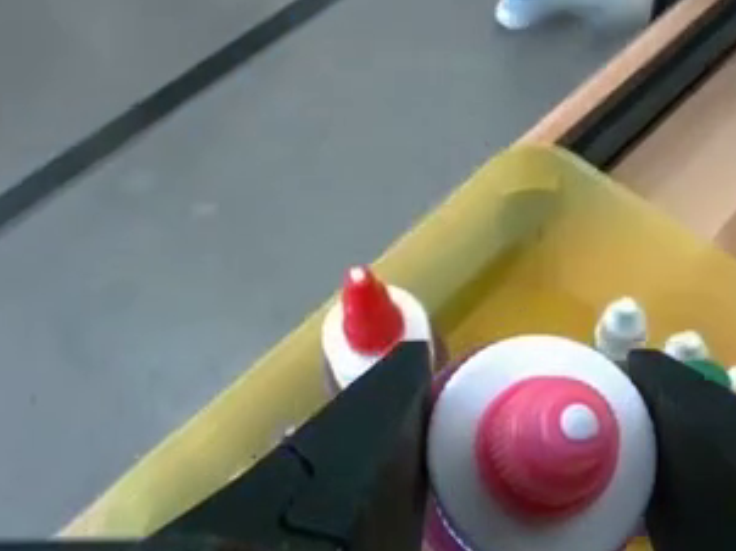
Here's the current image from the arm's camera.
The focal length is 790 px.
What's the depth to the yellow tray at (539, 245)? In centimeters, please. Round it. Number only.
30
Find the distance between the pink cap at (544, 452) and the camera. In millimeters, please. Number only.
82
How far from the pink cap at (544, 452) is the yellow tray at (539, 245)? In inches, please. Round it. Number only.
9
